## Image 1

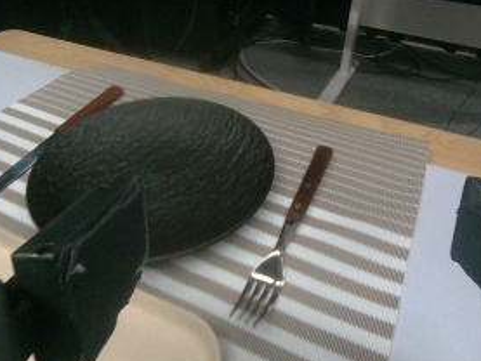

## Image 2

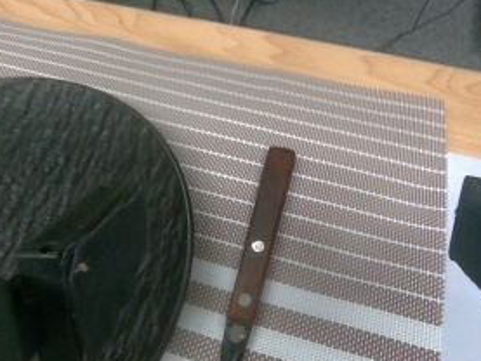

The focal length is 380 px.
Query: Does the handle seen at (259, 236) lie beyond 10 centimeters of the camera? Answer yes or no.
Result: Yes
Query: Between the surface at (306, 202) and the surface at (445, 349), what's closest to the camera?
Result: surface at (445, 349)
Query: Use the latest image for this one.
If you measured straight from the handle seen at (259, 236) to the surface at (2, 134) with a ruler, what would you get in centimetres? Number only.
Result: 15.4
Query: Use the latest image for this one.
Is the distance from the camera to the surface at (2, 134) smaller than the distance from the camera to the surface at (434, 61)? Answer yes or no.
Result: Yes
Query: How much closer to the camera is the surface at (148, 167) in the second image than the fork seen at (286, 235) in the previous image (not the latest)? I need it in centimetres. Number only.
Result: 10.3
